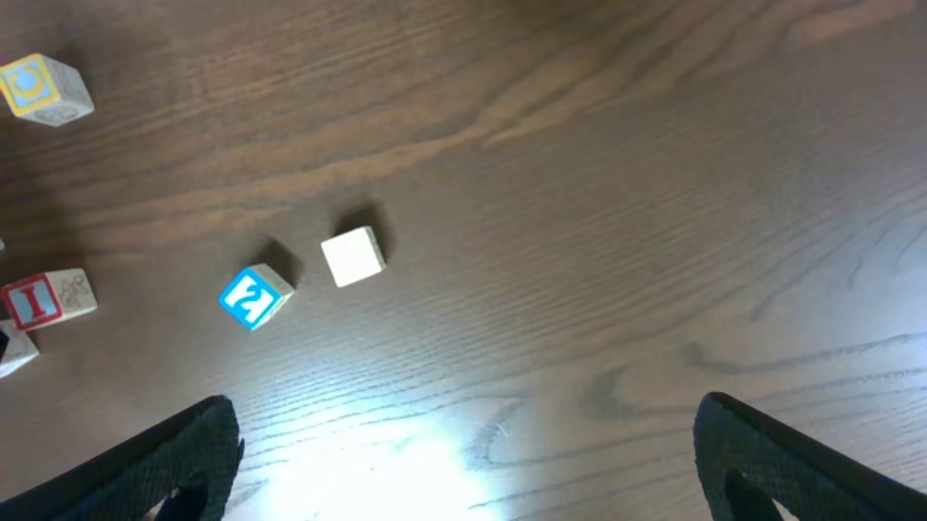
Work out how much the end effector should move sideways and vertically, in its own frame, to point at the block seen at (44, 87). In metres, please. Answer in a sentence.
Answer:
To center the block seen at (44, 87) on the tool axis, the gripper moves 0.251m to the left and 0.048m up.
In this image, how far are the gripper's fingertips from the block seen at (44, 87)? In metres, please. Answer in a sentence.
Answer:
From the end effector fingertips to the block seen at (44, 87) it is 0.339m.
